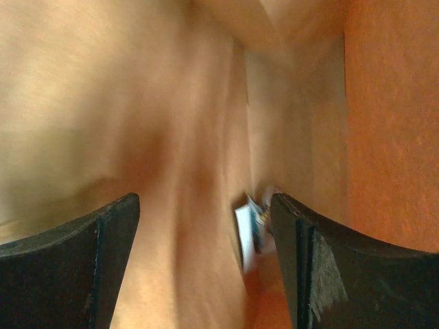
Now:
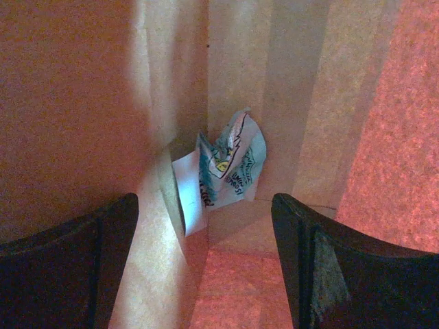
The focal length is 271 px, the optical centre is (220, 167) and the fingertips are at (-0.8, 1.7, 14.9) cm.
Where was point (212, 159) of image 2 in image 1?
[257, 213]
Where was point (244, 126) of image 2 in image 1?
[275, 193]
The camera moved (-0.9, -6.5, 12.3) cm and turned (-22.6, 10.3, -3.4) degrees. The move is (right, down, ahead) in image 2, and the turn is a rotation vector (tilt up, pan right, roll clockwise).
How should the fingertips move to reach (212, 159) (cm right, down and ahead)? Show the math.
In image 1: (257, 213)
Lens distortion: small
Corrected for the turn = (257, 213) rotated by (22.6, -10.3, 3.4) degrees = (208, 105)
Disparity in y = 105 − 159 = -54 px
Pixels from centre = 105 − 167 = -62 px
Depth = (focal length × move down − pixels from centre × move ahead) ÷ disparity = (271 × (-6.5) − (-62) × 12.3) ÷ (-54) = (-1761.5 − (-762.6)) ÷ (-54) = -998.9 ÷ (-54) = 18.5 cm
Right of the camera = (x − centre x) × depth ÷ focal length = (212 − 220) × 18.5 ÷ 271 = -0.5 cm
Down from the camera = (y − centre y) × depth ÷ focal length = (159 − 167) × 18.5 ÷ 271 = -0.5 cm
Offset = (right, down, depth) − fingertips = (-0.5, -0.5, 18.5) − (-0.8, 1.7, 14.9) = (0.3, -2.2, 3.6) cm
Between the fingers? no
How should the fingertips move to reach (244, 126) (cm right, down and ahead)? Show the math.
In image 1: (275, 193)
Lens distortion: small
Corrected for the turn = (275, 193) rotated by (22.6, -10.3, 3.4) degrees = (228, 86)
Disparity in y = 86 − 126 = -40 px
Pixels from centre = 86 − 167 = -81 px
Depth = (focal length × move down − pixels from centre × move ahead) ÷ disparity = (271 × (-6.5) − (-81) × 12.3) ÷ (-40) = (-1761.5 − (-996.3)) ÷ (-40) = -765.2 ÷ (-40) = 19.1 cm
Right of the camera = (x − centre x) × depth ÷ focal length = (244 − 220) × 19.1 ÷ 271 = 1.7 cm
Down from the camera = (y − centre y) × depth ÷ focal length = (126 − 167) × 19.1 ÷ 271 = -2.9 cm
Offset = (right, down, depth) − fingertips = (1.7, -2.9, 19.1) − (-0.8, 1.7, 14.9) = (2.5, -4.6, 4.2) cm
Between the fingers? no
